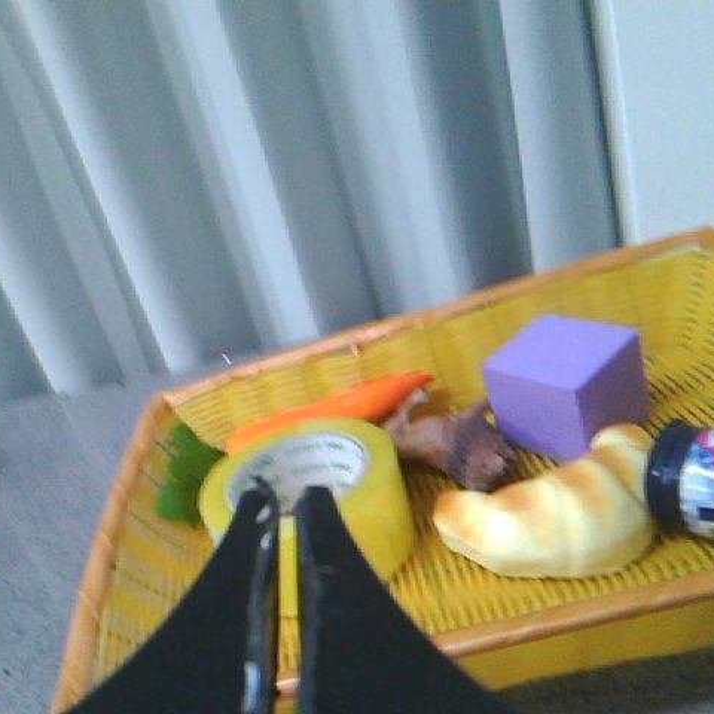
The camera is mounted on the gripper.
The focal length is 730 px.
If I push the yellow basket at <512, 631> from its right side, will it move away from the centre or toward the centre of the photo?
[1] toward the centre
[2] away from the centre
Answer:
1
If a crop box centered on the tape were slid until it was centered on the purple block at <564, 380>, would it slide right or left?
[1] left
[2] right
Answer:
2
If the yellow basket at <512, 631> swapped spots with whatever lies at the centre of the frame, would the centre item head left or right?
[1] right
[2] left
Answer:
1
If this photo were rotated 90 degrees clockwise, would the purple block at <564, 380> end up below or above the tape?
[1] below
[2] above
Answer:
1
